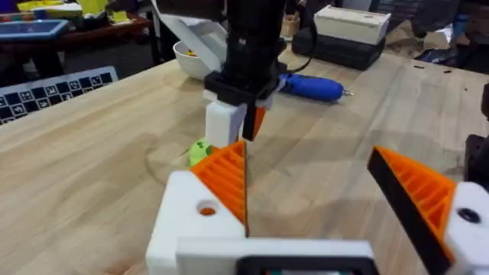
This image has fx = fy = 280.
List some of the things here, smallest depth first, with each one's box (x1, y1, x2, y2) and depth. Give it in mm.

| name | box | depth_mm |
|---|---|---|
| green toy | [189, 139, 212, 167] | 428 |
| blue screwdriver | [280, 74, 344, 102] | 586 |
| white bowl | [173, 41, 211, 80] | 619 |
| black case | [292, 28, 385, 70] | 752 |
| white box | [314, 5, 390, 45] | 766 |
| blue tablet | [0, 20, 68, 41] | 1213 |
| black and white marker board | [0, 66, 118, 125] | 1218 |

